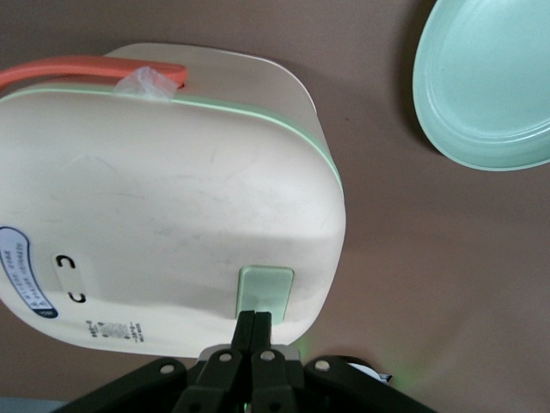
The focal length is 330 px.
Depth of the button at (264, 289) from the viewer? Answer in meters. Round it. Answer in a sentence.
Answer: From the lens, the button at (264, 289) is about 0.16 m away.
Please tell me the depth of the point at (128, 169) as seen from the camera. Answer in meters. Round it. Answer in a sentence.
Answer: Seen from the camera, the point at (128, 169) lies at a depth of 0.13 m.
I'm wondering how far the blue-and-white oval label at (18, 273) is from the button at (264, 289). Answer in meters. Round it. Answer in a sentence.
Answer: A straight line from the button at (264, 289) to the blue-and-white oval label at (18, 273) would be 0.12 m long.
Tell me the distance from the viewpoint to the blue-and-white oval label at (18, 273). Answer in meters. Round it. Answer in a sentence.
Answer: From the viewpoint of this photo, the blue-and-white oval label at (18, 273) is 0.16 m away.
Depth to the point at (530, 180), please. Answer in meters. Round it. Answer in a sentence.
Answer: By my estimate, the point at (530, 180) is 0.34 m from the camera.
Is the point at (3, 255) nearer to the camera than the point at (479, 24), or the other way round? Answer in a sentence.
Answer: In this photo, of the point at (479, 24) and the point at (3, 255), the one closer to the camera is the point at (3, 255).
If I'm looking through this camera, how far away is the point at (345, 252)? Answer in meters. Round it. Answer in a sentence.
Answer: The image puts the point at (345, 252) at a depth of 0.40 m.
Tell me which of the point at (537, 118) and the point at (449, 357) sits nearer to the lens. Answer in a sentence.
Answer: From the camera's viewpoint, the closer of the point at (537, 118) and the point at (449, 357) is the point at (537, 118).
